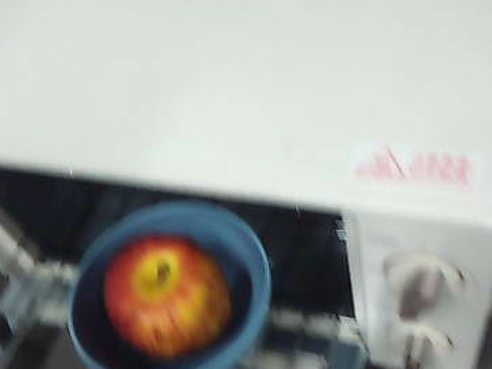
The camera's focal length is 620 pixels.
Input: Estimate how far the apple at (167, 298) lies from the blue bowl at (217, 229) in the physical scene.
Output: approximately 5.2 cm
Input: The apple at (167, 298): how wide?
Output: approximately 7.0 cm
Input: From where this photo was taken, how far away is the blue bowl at (217, 229)?
Output: approximately 36.7 cm
